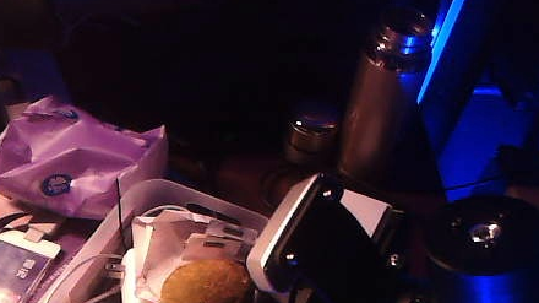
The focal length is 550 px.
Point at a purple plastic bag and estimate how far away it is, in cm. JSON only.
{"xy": [60, 158], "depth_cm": 52.9}
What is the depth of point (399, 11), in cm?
56.4
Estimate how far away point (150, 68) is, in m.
0.76
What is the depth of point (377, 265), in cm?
35.8
